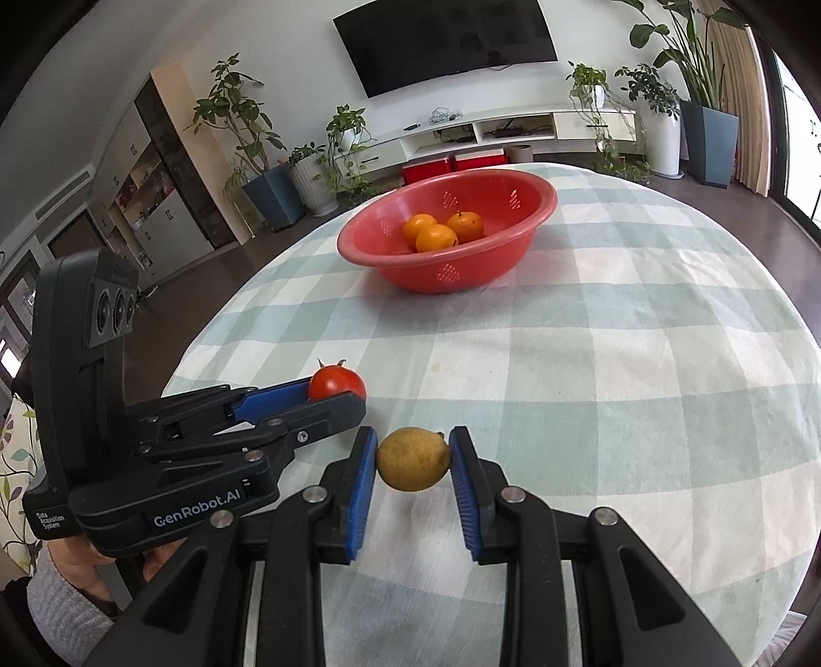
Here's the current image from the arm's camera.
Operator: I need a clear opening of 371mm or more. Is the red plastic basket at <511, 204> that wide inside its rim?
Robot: no
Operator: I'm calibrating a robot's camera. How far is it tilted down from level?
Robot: about 40°
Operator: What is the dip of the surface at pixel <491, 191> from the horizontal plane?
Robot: about 66°
